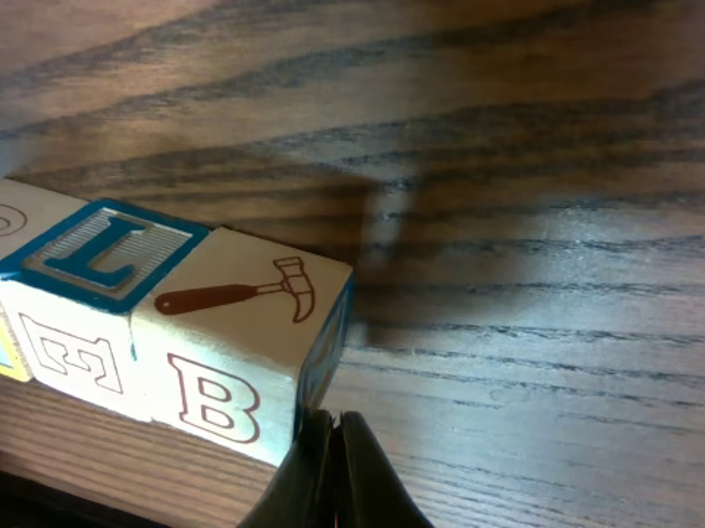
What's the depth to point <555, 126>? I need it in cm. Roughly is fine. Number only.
7

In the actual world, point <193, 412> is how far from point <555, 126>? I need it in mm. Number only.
77

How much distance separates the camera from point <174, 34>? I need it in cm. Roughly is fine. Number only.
8

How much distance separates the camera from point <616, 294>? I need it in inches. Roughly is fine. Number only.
3

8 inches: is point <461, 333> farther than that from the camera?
nope

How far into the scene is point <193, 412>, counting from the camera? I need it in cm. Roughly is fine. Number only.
9

